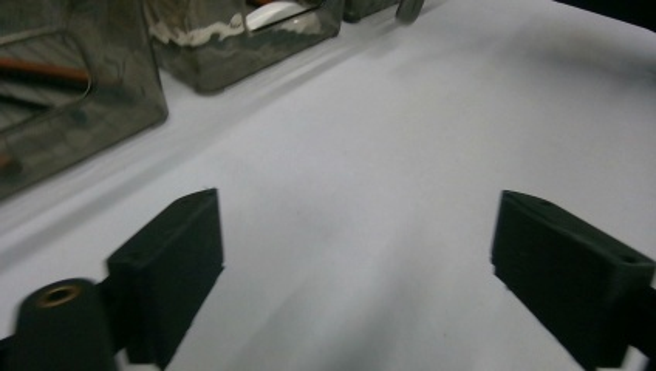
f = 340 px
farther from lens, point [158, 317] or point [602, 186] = Point [602, 186]
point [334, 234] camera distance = 157 millimeters
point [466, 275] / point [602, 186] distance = 127 millimeters
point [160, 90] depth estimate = 180 millimeters
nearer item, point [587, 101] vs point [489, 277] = Point [489, 277]
